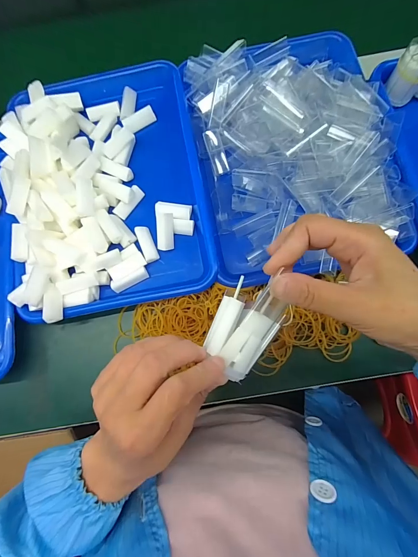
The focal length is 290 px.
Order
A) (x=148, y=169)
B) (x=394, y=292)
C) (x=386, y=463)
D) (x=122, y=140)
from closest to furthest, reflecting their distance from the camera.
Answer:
1. (x=394, y=292)
2. (x=386, y=463)
3. (x=122, y=140)
4. (x=148, y=169)

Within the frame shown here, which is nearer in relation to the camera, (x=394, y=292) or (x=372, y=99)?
(x=394, y=292)

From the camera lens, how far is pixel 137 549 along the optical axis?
8.47 inches

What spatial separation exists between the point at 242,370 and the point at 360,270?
0.107 metres

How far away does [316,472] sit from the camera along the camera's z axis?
0.851 feet

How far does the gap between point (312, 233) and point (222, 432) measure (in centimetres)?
28.1

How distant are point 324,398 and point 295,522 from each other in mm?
265

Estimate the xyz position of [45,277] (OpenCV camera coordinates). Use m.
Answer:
(-0.190, -0.001, 0.339)

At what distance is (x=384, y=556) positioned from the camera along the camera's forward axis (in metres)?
0.194

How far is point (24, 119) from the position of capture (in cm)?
38.2

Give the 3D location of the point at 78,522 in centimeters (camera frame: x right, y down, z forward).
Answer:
(-10.1, 18.9, 22.4)

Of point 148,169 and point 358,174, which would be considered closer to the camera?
point 358,174

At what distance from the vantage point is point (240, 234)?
379 millimetres

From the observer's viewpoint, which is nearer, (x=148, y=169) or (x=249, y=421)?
(x=249, y=421)

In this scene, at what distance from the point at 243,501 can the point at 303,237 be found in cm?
21.7

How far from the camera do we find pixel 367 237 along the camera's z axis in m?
0.180

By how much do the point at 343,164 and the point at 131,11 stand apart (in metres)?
0.612

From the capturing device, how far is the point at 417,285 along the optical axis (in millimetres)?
179

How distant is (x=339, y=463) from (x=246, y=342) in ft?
0.581

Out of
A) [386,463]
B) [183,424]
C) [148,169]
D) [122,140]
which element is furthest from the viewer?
[148,169]

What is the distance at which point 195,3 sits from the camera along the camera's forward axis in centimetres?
65.6

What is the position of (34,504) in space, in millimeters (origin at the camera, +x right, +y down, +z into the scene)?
(-140, 181, 233)

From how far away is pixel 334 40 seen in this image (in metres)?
0.401
